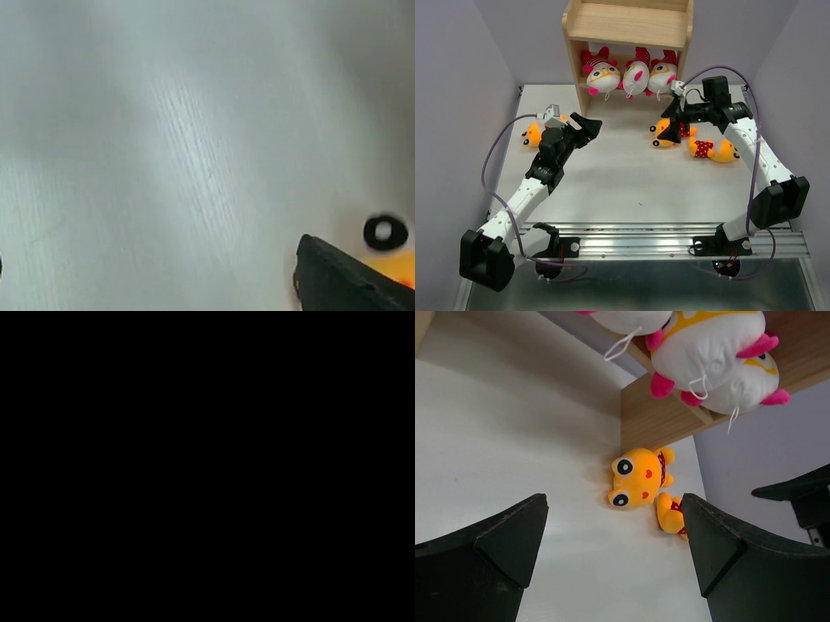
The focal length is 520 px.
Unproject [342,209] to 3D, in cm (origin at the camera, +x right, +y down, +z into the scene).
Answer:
(10.6, 4.4, 41.8)

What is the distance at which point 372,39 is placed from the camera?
0.470 m

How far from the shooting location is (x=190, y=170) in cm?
43.0

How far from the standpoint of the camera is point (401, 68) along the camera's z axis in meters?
0.460

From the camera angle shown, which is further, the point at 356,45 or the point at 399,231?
the point at 356,45

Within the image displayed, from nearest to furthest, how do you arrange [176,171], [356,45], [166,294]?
[166,294], [176,171], [356,45]

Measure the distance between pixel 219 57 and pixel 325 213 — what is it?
0.540 feet

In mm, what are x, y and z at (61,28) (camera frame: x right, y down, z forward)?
(-137, -119, 479)

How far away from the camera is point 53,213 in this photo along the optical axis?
41.8 cm

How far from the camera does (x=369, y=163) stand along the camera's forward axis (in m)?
0.431

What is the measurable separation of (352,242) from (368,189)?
0.148ft

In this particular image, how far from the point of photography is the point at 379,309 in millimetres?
94

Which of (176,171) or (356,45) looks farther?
(356,45)

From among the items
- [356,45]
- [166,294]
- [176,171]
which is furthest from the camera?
[356,45]

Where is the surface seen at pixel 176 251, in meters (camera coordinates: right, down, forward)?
(-0.025, 0.076, 0.407)

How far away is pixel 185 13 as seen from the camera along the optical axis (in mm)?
482

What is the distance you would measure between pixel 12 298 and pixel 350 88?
33.0cm

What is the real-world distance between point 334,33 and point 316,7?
3.1 cm

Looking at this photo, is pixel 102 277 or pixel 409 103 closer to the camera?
pixel 102 277

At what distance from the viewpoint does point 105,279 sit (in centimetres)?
39.9

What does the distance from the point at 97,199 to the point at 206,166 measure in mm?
94

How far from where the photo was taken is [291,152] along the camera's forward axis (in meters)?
0.435
